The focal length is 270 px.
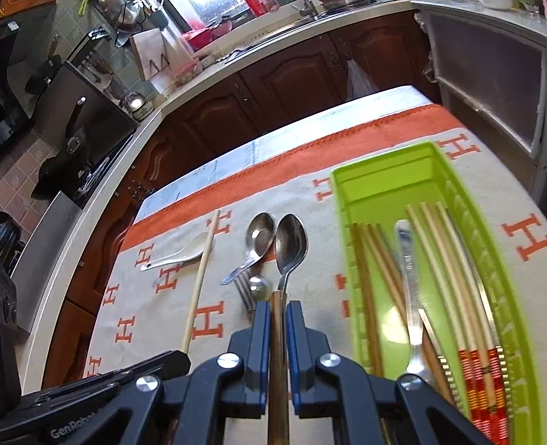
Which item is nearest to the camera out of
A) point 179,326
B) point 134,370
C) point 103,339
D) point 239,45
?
point 134,370

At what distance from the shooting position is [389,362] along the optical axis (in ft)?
0.54

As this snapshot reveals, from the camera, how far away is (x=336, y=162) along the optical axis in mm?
348

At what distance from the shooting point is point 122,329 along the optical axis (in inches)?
13.48

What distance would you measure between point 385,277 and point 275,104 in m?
0.91

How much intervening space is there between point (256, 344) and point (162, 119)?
105.2cm

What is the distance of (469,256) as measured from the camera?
178mm

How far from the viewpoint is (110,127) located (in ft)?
2.81

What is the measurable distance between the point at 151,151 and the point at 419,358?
37.18 inches

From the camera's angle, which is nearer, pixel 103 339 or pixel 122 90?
pixel 103 339

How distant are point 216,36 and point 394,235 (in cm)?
149.0

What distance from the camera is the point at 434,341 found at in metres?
0.15

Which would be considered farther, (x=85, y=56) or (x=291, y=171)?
(x=85, y=56)

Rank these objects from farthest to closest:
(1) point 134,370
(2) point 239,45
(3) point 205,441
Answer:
(2) point 239,45 → (1) point 134,370 → (3) point 205,441

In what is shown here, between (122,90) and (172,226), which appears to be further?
(122,90)

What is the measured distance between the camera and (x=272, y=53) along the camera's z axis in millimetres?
804

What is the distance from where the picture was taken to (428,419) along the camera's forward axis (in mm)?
49

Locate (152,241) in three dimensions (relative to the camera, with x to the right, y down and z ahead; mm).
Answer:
(-225, 34, 455)

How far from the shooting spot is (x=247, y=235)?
325 mm

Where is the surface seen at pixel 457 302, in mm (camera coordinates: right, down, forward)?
(144, 60, 163)

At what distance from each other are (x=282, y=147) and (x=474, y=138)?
30.5 centimetres

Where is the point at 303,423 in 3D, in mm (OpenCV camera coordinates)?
(23, 157, 163)

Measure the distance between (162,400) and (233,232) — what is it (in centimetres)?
29.9
